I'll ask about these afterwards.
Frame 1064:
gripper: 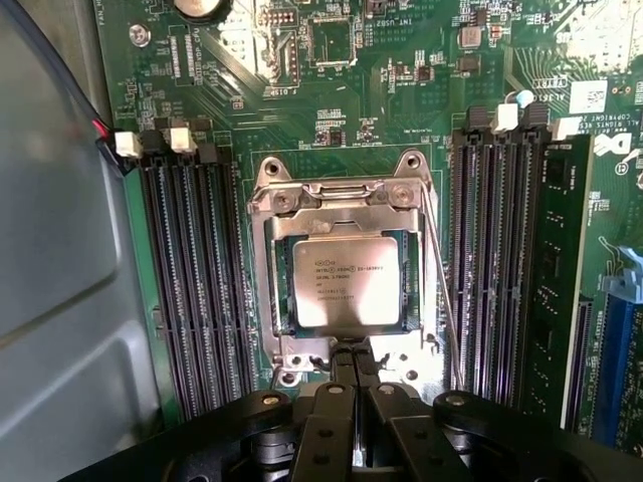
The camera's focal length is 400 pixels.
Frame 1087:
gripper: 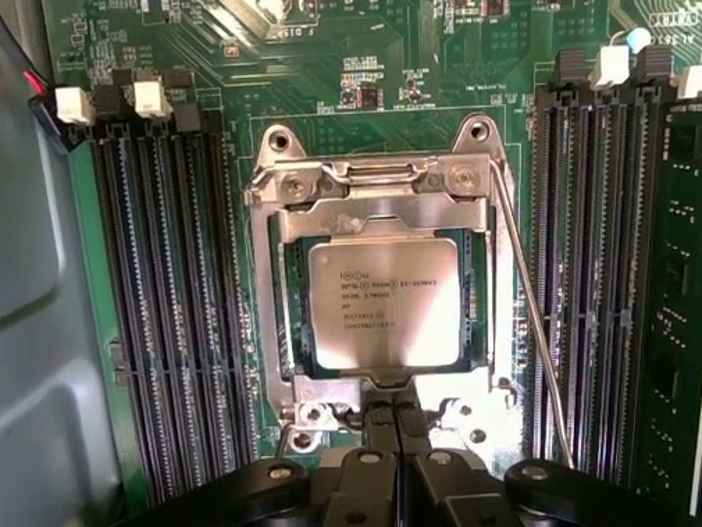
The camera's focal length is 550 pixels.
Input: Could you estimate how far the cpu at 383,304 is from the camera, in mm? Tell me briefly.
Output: The cpu at 383,304 sits 158 millimetres from the camera.
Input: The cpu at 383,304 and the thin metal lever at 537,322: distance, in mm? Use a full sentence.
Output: The Euclidean distance from the cpu at 383,304 to the thin metal lever at 537,322 measures 47 millimetres.
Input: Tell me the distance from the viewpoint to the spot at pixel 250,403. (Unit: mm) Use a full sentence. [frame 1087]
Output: The spot at pixel 250,403 is at a depth of 173 millimetres.
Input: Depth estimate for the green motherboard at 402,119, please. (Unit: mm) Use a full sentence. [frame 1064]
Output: The camera's distance to the green motherboard at 402,119 comes out to 153 millimetres.
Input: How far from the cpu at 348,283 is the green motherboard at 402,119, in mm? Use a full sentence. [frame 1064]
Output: The cpu at 348,283 lies at a distance from the green motherboard at 402,119 of about 68 millimetres.
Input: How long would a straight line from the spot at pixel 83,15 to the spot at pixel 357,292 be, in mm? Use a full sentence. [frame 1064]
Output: A straight line from the spot at pixel 83,15 to the spot at pixel 357,292 would be 146 millimetres long.
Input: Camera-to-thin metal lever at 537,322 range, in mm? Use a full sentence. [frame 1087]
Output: Relative to the camera, the thin metal lever at 537,322 sits at a depth of 163 millimetres.
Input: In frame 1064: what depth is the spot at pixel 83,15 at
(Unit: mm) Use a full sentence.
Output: From the lens, the spot at pixel 83,15 is about 142 millimetres away.
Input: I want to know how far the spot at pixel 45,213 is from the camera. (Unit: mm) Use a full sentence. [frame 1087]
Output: From the lens, the spot at pixel 45,213 is about 151 millimetres away.
